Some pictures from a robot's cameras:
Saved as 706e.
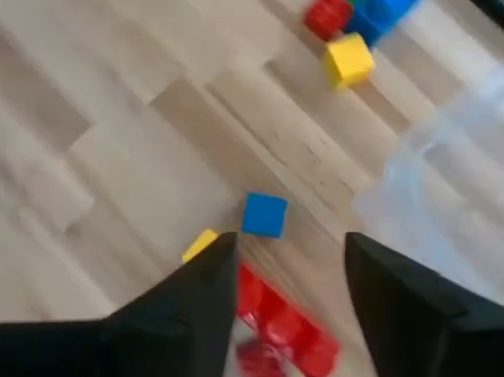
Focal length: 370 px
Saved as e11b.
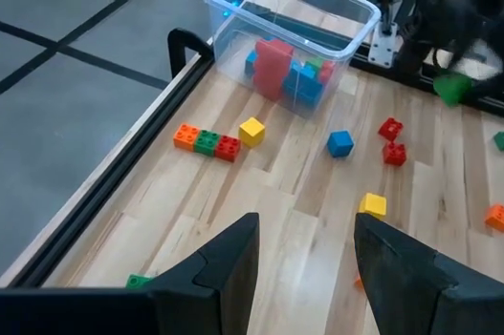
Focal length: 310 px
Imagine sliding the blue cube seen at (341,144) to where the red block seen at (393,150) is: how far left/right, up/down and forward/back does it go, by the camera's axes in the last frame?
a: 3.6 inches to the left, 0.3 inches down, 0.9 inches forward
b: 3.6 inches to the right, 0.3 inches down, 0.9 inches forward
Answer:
b
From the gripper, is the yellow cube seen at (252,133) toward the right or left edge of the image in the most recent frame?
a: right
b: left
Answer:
b
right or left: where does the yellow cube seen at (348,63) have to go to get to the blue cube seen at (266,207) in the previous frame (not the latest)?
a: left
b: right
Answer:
a
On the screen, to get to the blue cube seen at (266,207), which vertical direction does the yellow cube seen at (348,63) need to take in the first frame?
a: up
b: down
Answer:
b
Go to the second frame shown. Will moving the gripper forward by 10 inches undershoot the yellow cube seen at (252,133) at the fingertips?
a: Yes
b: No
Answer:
a
